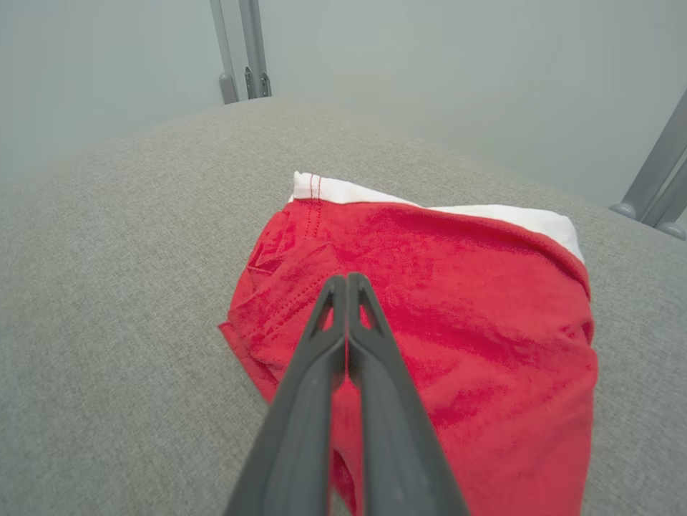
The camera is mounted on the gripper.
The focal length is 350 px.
camera distance: the red cloth located at (484, 307) less than pixel (55, 342)? True or false?
True.
Tell me which of pixel (576, 455) and pixel (653, 112) is more distant from the lens.
pixel (653, 112)
Next: depth of pixel (79, 326) minus depth of pixel (547, 304). [cm] Just the number.
5.3
Is the separation between pixel (190, 32) and the camera under 40cm? True or false?
False.
Depth reading at pixel (147, 471) in cm? Just the number.
15.5
Can you measure the red cloth located at (484, 307) to pixel (79, 326) in cm? Just the number.
23.5
